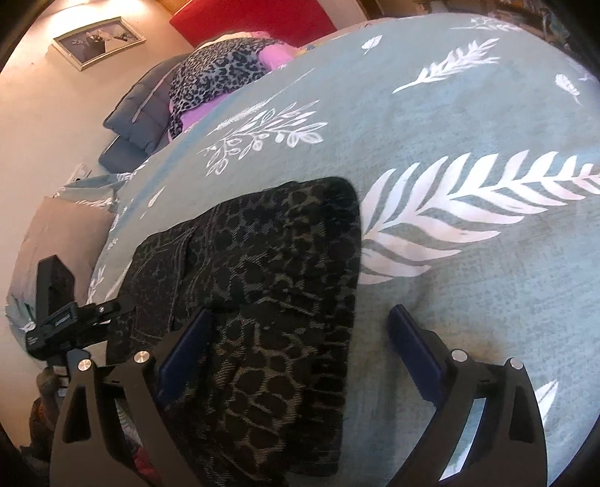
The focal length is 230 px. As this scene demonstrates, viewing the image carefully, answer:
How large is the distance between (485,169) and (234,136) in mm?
437

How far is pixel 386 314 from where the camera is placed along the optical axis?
4.36 inches

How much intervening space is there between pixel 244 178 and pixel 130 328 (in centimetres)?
23.3

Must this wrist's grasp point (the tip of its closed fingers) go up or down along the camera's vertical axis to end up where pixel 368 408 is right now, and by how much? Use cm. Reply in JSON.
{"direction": "down", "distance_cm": 4.0}

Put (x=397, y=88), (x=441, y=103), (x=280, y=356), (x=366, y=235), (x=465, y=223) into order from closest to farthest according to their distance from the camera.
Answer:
(x=280, y=356) < (x=465, y=223) < (x=366, y=235) < (x=441, y=103) < (x=397, y=88)

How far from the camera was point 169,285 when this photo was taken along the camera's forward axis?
159mm

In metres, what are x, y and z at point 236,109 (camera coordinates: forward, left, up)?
(0.512, 0.160, 0.357)

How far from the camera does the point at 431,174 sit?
149 mm

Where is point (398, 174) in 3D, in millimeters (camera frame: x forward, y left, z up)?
(167, -81, 58)

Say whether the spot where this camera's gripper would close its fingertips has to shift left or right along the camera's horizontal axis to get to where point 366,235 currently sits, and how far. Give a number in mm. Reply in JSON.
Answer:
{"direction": "right", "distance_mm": 47}

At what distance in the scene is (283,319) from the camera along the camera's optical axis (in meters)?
0.094

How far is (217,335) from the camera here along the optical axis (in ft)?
0.338

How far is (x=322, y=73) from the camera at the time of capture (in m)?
0.374

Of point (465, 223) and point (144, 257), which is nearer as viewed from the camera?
point (465, 223)

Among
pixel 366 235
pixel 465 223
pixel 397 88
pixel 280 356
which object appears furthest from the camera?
pixel 397 88

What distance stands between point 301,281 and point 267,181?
0.190 meters

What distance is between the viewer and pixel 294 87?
0.399 metres

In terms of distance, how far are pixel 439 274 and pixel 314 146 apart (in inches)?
8.00

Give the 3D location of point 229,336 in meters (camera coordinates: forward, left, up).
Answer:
(0.099, 0.032, -0.042)

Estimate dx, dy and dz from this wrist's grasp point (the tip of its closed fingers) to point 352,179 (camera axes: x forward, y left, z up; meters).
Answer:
(0.062, -0.047, 0.094)

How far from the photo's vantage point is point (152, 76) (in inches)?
46.92

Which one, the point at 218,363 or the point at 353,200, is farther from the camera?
the point at 353,200

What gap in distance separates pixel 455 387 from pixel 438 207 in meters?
0.118

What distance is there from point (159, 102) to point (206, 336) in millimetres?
1847

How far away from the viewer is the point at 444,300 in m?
0.098

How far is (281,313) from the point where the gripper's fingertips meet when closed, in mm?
36

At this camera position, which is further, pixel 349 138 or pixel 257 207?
pixel 349 138
